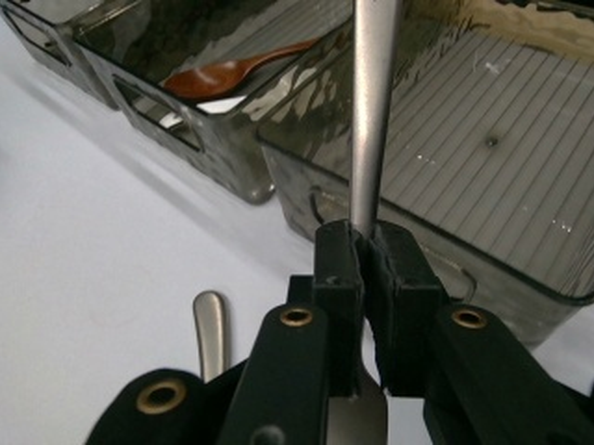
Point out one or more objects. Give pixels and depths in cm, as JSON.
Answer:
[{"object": "fork", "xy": [372, 110], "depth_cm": 8.3}]

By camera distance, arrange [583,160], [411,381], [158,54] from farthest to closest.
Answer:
[158,54] > [583,160] > [411,381]

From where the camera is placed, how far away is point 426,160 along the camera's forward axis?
262 millimetres

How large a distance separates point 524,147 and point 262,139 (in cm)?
17.8

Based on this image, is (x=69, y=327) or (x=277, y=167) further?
(x=69, y=327)

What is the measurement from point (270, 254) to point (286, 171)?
0.064 metres

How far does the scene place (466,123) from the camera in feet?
0.902

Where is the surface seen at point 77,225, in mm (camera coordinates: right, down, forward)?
(-148, 2, 281)

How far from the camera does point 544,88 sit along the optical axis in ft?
0.925

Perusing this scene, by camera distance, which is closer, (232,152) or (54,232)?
(232,152)

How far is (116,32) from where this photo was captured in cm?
30.9

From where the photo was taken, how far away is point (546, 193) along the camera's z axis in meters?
0.233

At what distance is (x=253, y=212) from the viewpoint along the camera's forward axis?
261mm

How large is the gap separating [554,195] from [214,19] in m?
0.310

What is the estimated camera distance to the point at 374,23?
0.080 meters

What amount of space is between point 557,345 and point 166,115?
0.871 feet

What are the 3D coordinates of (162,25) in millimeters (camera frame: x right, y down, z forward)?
(-109, -160, 332)

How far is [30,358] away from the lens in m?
0.230
